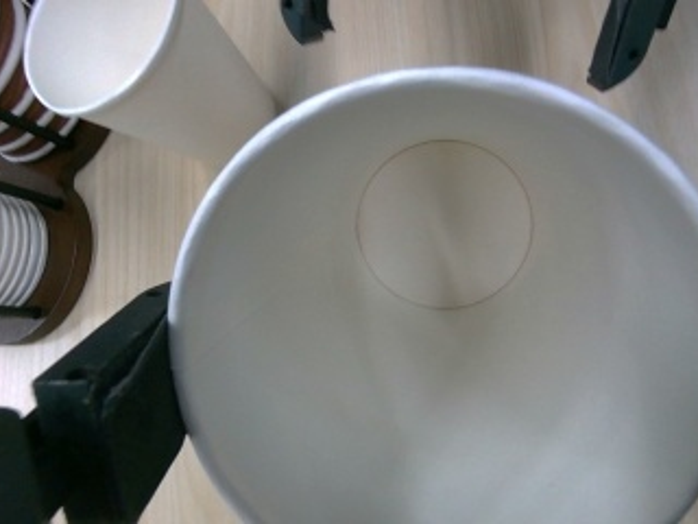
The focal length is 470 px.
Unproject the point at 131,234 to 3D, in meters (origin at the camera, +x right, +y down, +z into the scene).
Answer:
(-0.125, -0.016, 0.278)

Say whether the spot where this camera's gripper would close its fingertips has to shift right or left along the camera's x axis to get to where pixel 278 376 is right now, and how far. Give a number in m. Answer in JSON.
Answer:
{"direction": "left", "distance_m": 0.029}

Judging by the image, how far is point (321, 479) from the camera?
8.2 centimetres

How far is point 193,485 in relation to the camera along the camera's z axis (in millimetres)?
235

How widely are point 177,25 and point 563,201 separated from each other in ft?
0.503

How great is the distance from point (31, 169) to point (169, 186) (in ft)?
0.321

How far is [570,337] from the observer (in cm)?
8.9

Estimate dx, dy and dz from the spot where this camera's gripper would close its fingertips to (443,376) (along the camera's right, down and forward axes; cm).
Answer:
(0.6, 2.0, -0.2)

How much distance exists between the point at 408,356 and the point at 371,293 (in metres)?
0.023

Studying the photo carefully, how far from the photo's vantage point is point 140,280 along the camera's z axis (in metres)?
0.271

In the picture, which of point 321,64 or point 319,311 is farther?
point 321,64

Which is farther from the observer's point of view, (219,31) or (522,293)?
(219,31)

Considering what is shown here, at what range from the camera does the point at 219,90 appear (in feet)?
0.678

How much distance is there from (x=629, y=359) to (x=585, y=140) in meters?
0.039

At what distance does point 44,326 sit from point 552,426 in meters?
0.290

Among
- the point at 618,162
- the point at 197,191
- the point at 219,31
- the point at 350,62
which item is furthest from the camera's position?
the point at 197,191

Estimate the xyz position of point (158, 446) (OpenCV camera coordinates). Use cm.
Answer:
(-2.8, 2.7, 7.0)

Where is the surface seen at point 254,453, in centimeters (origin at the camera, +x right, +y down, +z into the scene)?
(-1.5, 3.1, 7.8)

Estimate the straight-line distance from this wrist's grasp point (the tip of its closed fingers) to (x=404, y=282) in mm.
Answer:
31

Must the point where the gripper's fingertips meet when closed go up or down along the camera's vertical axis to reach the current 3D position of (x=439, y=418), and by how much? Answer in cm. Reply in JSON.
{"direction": "down", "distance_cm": 2.6}

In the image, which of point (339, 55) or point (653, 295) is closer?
point (653, 295)

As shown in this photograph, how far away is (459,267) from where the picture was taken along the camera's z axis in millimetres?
136

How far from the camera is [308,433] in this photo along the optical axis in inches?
3.41

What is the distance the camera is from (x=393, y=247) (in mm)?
139

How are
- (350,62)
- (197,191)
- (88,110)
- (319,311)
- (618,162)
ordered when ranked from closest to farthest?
(618,162) < (319,311) < (88,110) < (350,62) < (197,191)

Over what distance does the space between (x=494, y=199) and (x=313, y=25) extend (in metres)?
0.079

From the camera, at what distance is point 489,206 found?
125 mm
